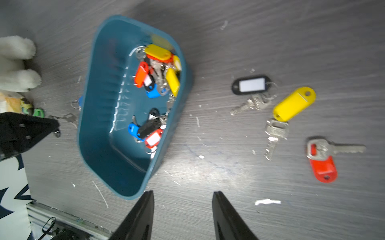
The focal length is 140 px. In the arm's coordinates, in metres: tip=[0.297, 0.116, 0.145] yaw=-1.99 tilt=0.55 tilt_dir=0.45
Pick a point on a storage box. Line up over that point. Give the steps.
Storage box: at (99, 108)
Where the gripper would land: (223, 144)
Error right in the picture ≈ -0.222 m
Error up in the picture ≈ 0.050 m
Picture right, in the arm's axes = (cos(yaw), sin(yaw)) = (cos(-1.99), sin(-1.99)) = (-0.407, -0.913)
Picture up, in the arm's axes = (-sin(yaw), cos(yaw)) = (0.913, -0.407)
Move = error right × picture right + error up × picture up = -0.222 × (-0.407, -0.913) + 0.050 × (0.913, -0.407) = (0.136, 0.182) m
Target = tip + move = (0.297, 0.116) + (0.136, 0.182) = (0.433, 0.298) m
Distance to move = √(0.136² + 0.182²) = 0.227 m
Already lined up (within 0.02 m)? 0.227 ≥ 0.02, so no
